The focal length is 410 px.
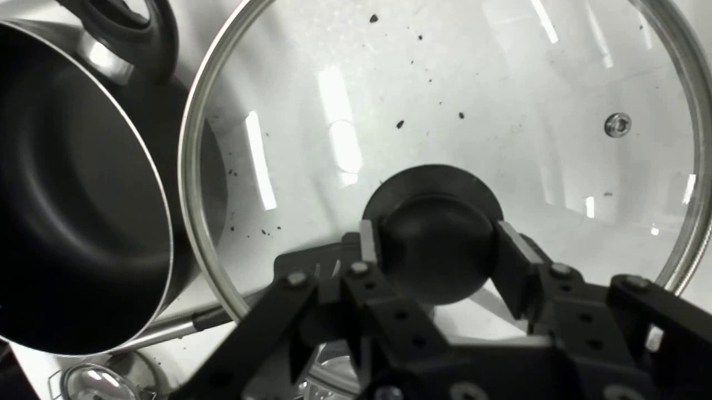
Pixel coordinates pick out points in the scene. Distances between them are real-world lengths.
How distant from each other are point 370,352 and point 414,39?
0.250 m

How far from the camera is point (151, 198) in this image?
0.384 meters

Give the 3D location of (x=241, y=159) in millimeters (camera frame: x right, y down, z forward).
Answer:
(-100, -36, 353)

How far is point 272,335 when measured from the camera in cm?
9.5

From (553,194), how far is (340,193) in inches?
6.63

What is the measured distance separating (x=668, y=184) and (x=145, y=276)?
450mm

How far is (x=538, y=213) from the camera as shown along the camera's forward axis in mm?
321

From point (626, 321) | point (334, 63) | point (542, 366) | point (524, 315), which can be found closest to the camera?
point (542, 366)

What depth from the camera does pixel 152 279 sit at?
39.1 centimetres

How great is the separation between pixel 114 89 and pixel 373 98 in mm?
177

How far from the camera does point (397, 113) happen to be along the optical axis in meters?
0.315

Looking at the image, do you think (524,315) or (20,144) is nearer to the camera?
(524,315)

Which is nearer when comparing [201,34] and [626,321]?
[626,321]

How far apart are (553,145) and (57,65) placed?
0.412 m

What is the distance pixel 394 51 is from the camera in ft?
0.987

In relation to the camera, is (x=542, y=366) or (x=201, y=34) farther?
(x=201, y=34)

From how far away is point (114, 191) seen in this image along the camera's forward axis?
38.9 cm

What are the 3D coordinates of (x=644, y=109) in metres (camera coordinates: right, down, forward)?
(0.200, -0.064, 0.285)

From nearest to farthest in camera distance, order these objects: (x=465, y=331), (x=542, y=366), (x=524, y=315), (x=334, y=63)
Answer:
1. (x=542, y=366)
2. (x=524, y=315)
3. (x=334, y=63)
4. (x=465, y=331)

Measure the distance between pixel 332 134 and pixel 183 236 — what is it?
0.137 meters

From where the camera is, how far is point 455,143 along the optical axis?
31.5 centimetres

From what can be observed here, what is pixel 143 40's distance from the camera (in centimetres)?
25.0

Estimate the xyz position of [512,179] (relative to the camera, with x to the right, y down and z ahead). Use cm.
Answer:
(12.0, -1.7, 31.6)
